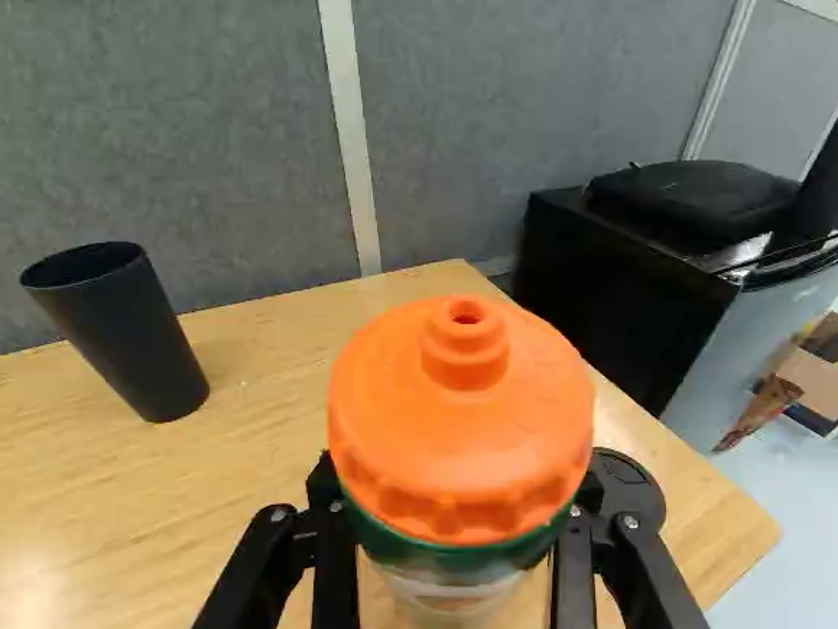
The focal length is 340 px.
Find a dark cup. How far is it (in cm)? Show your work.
Position in the image: (101, 292)
Edge pixels: (86, 359), (164, 295)
Span in the image = √((164 - 86)² + (359 - 295)²) = 101 px
Physical span ≈ 8.4 cm
Distance from the camera = focal length · physical span / span in the image = 340 · 8.4 / 101 = 28.3 cm
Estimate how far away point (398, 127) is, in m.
0.540
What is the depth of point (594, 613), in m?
0.091
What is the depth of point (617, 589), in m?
0.114
